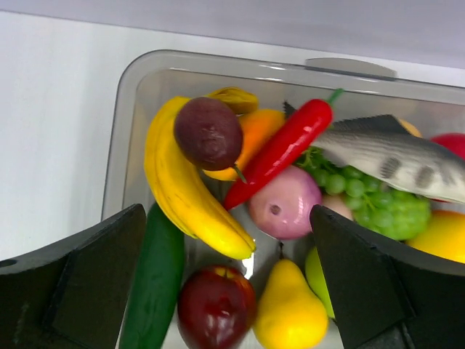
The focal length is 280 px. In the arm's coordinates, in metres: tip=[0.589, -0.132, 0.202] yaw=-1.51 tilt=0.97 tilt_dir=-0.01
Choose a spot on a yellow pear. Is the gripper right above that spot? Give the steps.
Yellow pear: pixel (291, 321)
Spot straight below the gripper: (216, 209)
Gap right in the picture ≈ 0.074 m
Gap up in the picture ≈ -0.106 m
Picture right, in the arm's axes = (cos(yaw), sin(yaw)) = (cos(-1.51), sin(-1.51)) = (0.061, -0.998)
Picture up, in the arm's axes = (-sin(yaw), cos(yaw)) = (0.998, 0.061)
Move = gap right × picture right + gap up × picture up = 0.074 × (0.061, -0.998) + (-0.106) × (0.998, 0.061) = (-0.101, -0.080) m
New position = tip + move = (0.589, -0.132) + (-0.101, -0.080) = (0.488, -0.212) m
Distance to move = √((-0.101)² + (-0.080)²) = 0.129 m
Lined up (within 0.02 m)? 0.129 ≥ 0.02, so no
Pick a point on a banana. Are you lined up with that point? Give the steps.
Banana: pixel (178, 188)
Spot straight below the gripper: (216, 209)
Gap right in the picture ≈ -0.035 m
Gap up in the picture ≈ 0.018 m
Picture right, in the arm's axes = (cos(yaw), sin(yaw)) = (cos(-1.51), sin(-1.51)) = (0.061, -0.998)
Picture up, in the arm's axes = (-sin(yaw), cos(yaw)) = (0.998, 0.061)
Move = gap right × picture right + gap up × picture up = -0.035 × (0.061, -0.998) + 0.018 × (0.998, 0.061) = (0.016, 0.036) m
New position = tip + move = (0.589, -0.132) + (0.016, 0.036) = (0.605, -0.096) m
Distance to move = √(0.016² + 0.036²) = 0.039 m
Lined up (within 0.02 m)? 0.039 ≥ 0.02, so no
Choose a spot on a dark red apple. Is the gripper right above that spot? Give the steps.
Dark red apple: pixel (216, 307)
Spot straight below the gripper: (216, 209)
Gap right in the picture ≈ 0.002 m
Gap up in the picture ≈ -0.088 m
Picture right, in the arm's axes = (cos(yaw), sin(yaw)) = (cos(-1.51), sin(-1.51)) = (0.061, -0.998)
Picture up, in the arm's axes = (-sin(yaw), cos(yaw)) = (0.998, 0.061)
Move = gap right × picture right + gap up × picture up = 0.002 × (0.061, -0.998) + (-0.088) × (0.998, 0.061) = (-0.088, -0.007) m
New position = tip + move = (0.589, -0.132) + (-0.088, -0.007) = (0.501, -0.139) m
Distance to move = √((-0.088)² + (-0.007)²) = 0.088 m
Lined up (within 0.02 m)? 0.088 ≥ 0.02, so no
